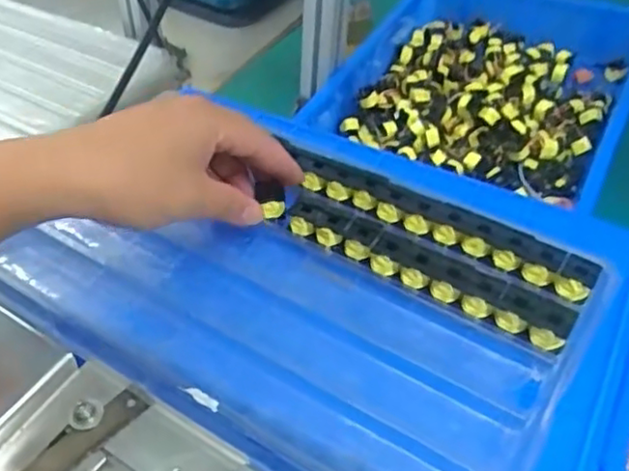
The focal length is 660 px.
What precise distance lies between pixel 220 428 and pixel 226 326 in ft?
0.214

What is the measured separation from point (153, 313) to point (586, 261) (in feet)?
0.763

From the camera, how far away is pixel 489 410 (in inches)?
12.79

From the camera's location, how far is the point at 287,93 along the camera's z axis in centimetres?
79.0

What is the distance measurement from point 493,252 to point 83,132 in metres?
0.230

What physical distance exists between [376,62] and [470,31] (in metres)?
0.129

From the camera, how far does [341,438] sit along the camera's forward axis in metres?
0.308

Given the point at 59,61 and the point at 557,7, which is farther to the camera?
the point at 557,7

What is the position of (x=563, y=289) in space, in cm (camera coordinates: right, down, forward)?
(13.0, 2.9, 36.2)

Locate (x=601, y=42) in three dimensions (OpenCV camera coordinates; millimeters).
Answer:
(304, -206, 759)

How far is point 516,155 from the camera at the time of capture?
595 millimetres

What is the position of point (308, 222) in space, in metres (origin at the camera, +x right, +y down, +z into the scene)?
(-0.004, -0.007, 0.382)

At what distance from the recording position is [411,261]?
36.2 cm

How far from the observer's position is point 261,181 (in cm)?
40.2

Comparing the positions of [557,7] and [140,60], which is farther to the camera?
[557,7]

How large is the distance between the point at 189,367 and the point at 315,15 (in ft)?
1.269

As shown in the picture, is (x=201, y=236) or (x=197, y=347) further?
(x=201, y=236)

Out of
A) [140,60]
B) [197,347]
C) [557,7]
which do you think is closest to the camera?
[197,347]

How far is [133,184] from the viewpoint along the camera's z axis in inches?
12.58

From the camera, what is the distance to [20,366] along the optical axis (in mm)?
319

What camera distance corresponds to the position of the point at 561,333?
0.336 meters

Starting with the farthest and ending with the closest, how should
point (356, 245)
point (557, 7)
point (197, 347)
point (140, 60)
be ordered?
1. point (557, 7)
2. point (140, 60)
3. point (356, 245)
4. point (197, 347)

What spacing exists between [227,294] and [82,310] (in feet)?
0.263
